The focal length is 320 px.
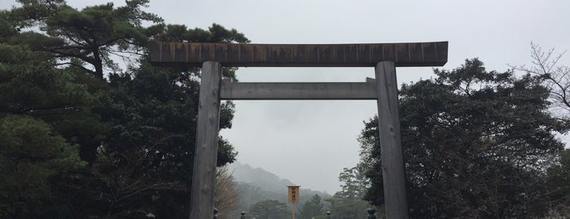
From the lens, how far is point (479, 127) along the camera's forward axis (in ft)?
29.9

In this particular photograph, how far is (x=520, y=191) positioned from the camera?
265 inches

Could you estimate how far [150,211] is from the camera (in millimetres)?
8445

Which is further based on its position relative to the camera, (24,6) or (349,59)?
(24,6)

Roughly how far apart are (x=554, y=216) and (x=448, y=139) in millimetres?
3459

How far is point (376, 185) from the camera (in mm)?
10859

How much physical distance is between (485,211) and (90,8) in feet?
38.0

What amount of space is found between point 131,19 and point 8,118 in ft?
22.2

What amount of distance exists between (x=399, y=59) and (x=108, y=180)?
22.8ft

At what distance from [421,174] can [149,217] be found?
7977 mm

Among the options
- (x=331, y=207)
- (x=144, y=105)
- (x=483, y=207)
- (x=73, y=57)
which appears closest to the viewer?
(x=483, y=207)

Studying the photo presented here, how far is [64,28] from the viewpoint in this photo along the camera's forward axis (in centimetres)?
1005

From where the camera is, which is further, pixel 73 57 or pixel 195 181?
pixel 73 57

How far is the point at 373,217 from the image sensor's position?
26.6ft

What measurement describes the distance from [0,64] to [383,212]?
1673cm

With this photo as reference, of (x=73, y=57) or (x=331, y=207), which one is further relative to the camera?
(x=331, y=207)

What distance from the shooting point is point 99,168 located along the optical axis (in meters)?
8.20

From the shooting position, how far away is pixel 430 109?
1002cm

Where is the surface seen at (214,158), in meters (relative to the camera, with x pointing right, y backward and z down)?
(-1.18, -5.46, 0.83)

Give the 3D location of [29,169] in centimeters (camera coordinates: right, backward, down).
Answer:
(-452, -574, 106)

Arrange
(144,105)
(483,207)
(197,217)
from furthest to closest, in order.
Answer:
(144,105)
(483,207)
(197,217)

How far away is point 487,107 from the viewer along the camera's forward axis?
9297mm

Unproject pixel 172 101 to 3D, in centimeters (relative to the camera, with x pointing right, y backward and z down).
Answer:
(-331, -952, -23)
